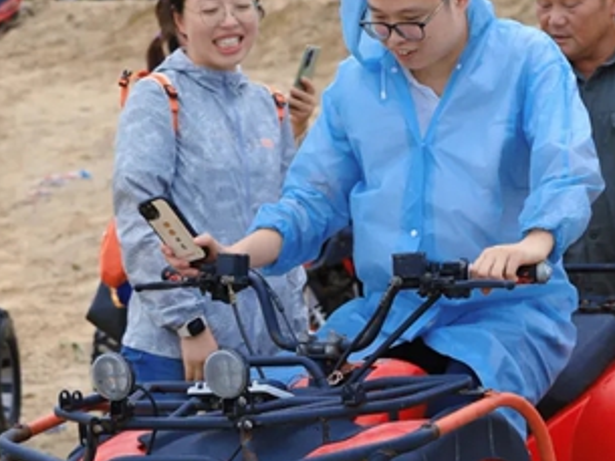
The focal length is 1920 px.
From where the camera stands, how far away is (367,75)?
12.9ft

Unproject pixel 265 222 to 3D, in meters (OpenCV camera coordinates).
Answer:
(-0.09, -0.02, 3.93)

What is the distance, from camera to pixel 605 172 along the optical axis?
4.90 metres

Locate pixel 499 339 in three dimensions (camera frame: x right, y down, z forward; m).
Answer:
(0.37, 0.21, 3.69)

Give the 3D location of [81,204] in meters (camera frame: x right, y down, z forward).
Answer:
(-1.72, -0.20, 14.79)

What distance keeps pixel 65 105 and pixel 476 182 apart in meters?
14.2

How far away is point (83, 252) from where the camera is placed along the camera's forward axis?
13.6 meters

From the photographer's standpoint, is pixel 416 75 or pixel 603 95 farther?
pixel 603 95

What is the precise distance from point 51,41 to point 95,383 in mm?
17010

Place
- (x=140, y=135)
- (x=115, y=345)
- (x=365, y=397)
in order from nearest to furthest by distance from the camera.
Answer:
(x=365, y=397), (x=140, y=135), (x=115, y=345)

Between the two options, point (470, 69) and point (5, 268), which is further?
point (5, 268)

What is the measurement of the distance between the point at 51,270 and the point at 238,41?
8.71 meters

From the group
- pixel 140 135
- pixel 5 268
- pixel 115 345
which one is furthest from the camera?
pixel 5 268

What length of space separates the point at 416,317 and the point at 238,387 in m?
0.40

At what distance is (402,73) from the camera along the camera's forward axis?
12.7ft

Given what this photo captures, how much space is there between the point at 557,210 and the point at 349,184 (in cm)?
58

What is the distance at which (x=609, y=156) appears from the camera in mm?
4917

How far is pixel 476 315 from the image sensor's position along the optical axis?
377 centimetres

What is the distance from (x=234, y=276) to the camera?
142 inches

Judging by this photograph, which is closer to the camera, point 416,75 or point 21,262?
point 416,75

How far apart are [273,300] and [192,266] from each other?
283 millimetres

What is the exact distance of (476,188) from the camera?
149 inches

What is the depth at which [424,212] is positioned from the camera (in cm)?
378
